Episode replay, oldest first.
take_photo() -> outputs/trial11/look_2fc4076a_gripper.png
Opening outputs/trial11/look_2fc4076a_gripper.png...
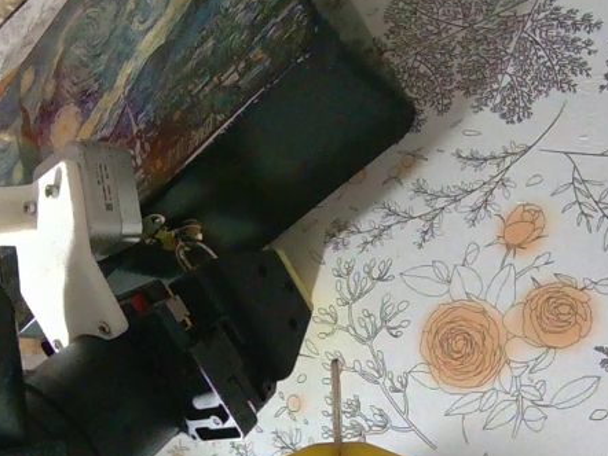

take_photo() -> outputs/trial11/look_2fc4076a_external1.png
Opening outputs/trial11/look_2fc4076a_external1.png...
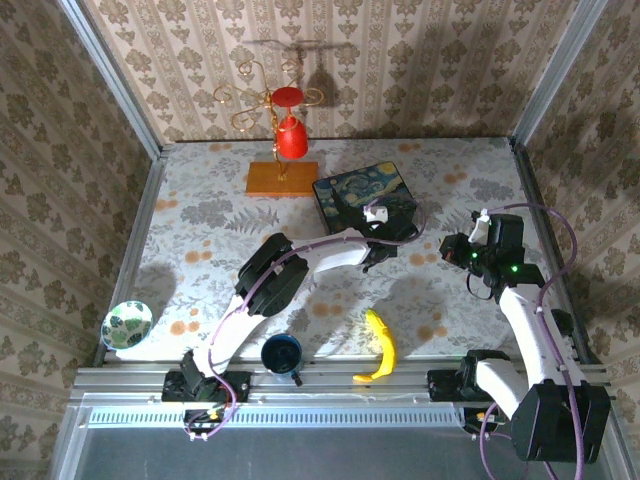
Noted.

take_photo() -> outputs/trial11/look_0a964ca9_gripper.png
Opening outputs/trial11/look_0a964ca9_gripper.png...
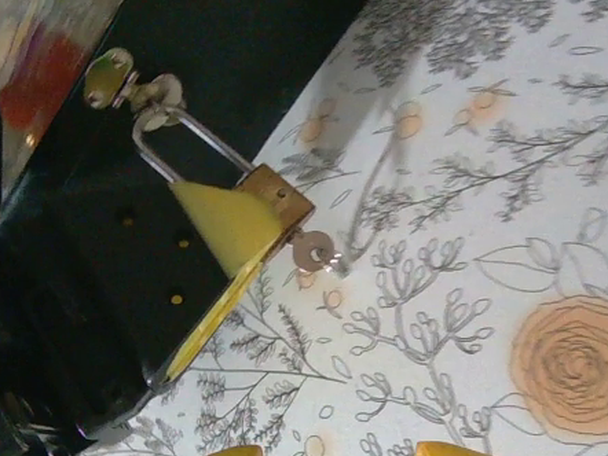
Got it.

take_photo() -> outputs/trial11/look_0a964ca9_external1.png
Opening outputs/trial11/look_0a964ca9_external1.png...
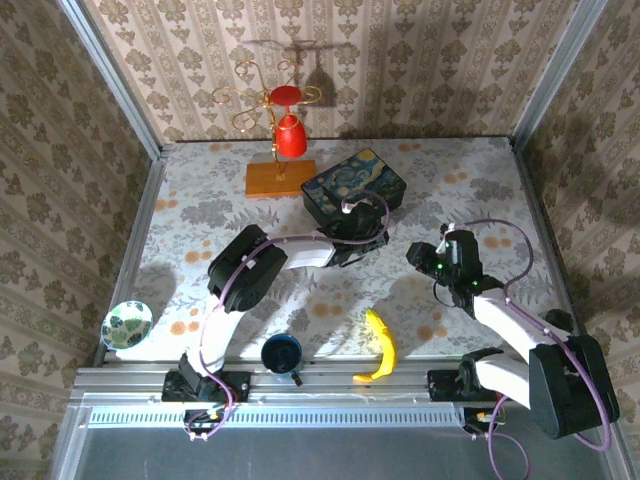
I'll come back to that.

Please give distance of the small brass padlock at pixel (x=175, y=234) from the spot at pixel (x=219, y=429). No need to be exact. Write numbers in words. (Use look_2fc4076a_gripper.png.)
ninety-two millimetres

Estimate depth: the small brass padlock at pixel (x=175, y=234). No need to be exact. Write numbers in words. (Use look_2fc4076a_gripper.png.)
two hundred fifty-two millimetres

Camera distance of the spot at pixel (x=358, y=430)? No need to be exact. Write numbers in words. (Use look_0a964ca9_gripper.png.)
one hundred eighty-one millimetres

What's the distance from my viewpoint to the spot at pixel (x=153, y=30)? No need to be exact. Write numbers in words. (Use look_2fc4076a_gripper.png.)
two hundred seventy-two millimetres

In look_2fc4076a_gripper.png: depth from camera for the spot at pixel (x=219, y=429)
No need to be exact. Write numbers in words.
two hundred seven millimetres

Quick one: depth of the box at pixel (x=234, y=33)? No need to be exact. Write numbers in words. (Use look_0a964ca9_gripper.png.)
two hundred eleven millimetres

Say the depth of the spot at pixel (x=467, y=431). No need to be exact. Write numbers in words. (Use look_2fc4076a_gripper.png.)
two hundred seventeen millimetres

